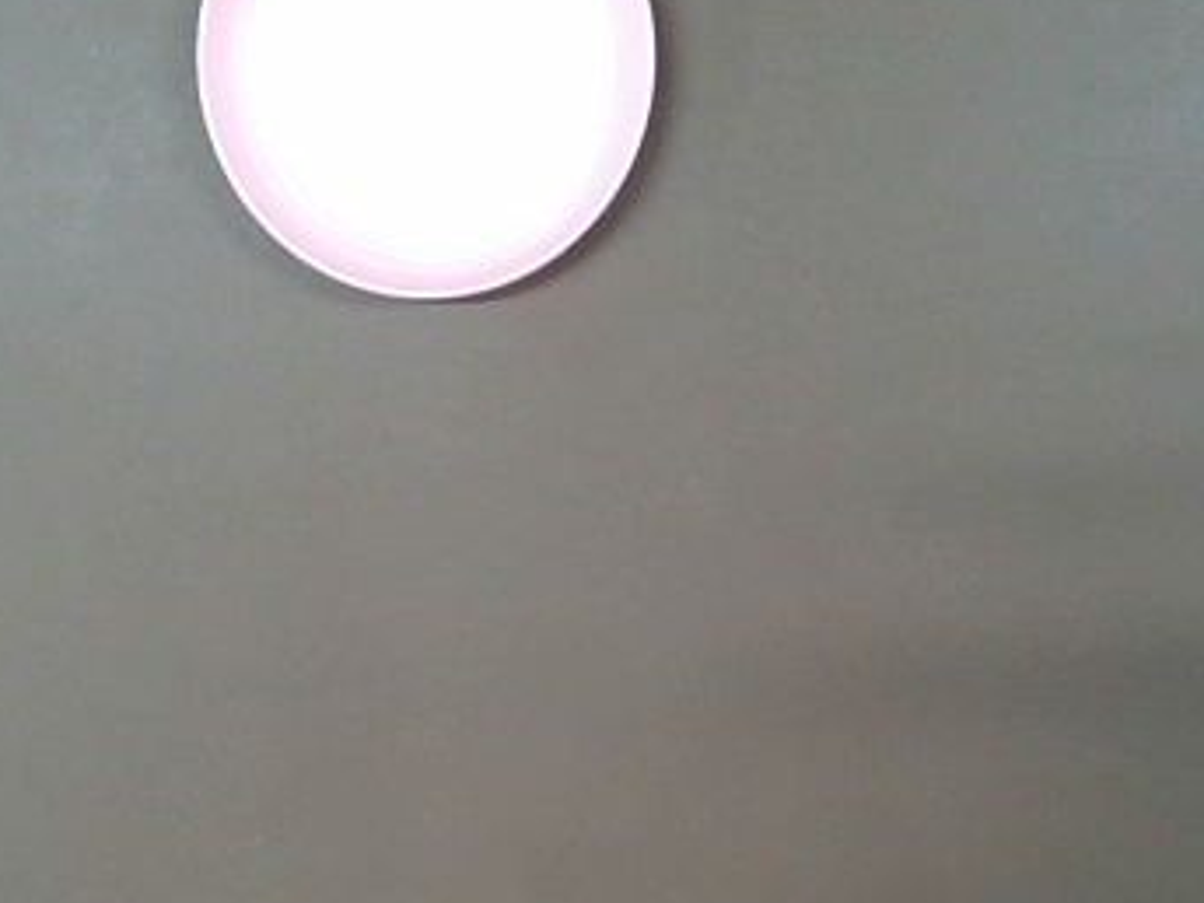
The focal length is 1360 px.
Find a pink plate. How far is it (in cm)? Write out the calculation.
Location: (421, 5)
Edge pixels: (197, 56), (652, 56)
Span in the image = 652 − 197 = 455 px
Real span ≈ 19.7 cm
Depth = focal length × real span / span in the image = 1360 × 19.7 / 455 = 58.9 cm
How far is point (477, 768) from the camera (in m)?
0.676
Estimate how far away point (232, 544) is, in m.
0.659
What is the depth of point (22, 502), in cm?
66.1
